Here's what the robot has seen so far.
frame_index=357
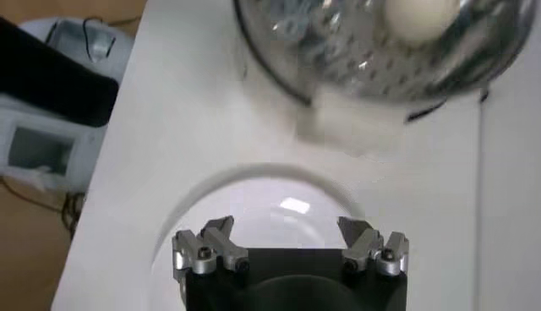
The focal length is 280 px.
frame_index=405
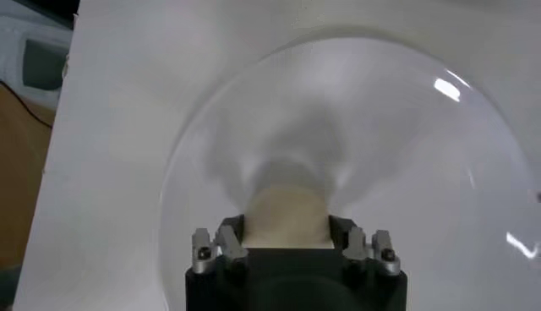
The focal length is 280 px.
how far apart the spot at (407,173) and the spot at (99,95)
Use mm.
290
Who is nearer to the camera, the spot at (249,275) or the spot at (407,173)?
spot at (249,275)
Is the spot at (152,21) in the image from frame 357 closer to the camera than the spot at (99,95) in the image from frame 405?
No
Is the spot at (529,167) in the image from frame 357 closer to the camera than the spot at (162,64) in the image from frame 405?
No
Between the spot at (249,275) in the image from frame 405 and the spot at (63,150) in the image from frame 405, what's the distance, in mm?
216
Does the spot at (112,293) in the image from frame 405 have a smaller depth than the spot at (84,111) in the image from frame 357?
Yes
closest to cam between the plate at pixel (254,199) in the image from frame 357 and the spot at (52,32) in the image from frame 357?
plate at pixel (254,199) in the image from frame 357
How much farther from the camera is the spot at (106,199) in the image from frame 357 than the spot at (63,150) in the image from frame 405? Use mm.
104
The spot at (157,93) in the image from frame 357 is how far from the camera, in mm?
378
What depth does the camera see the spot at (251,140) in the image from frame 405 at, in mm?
249
